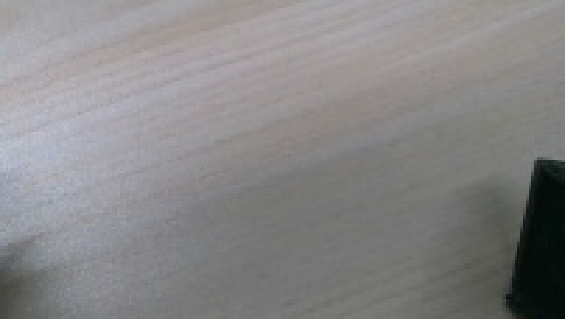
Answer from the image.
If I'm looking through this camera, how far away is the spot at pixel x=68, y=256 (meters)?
Around 0.100 m
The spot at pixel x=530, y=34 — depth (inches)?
Around 5.3 in
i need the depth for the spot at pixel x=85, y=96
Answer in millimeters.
Around 115 mm
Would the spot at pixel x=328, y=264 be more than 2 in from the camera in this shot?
Yes
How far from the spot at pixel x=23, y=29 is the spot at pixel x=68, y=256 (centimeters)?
Around 5.1 cm
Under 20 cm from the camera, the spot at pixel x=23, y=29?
Yes
